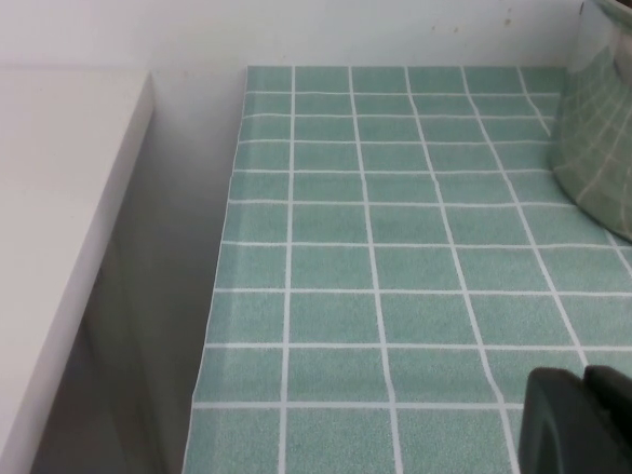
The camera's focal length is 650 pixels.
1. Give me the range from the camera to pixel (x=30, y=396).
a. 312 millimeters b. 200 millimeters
a. 312 millimeters
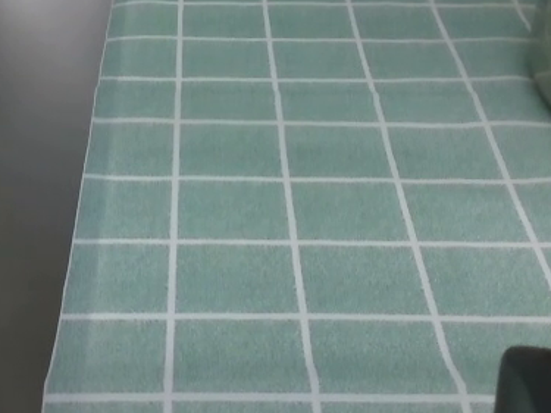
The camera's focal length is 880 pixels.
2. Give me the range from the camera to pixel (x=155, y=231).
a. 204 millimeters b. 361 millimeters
b. 361 millimeters
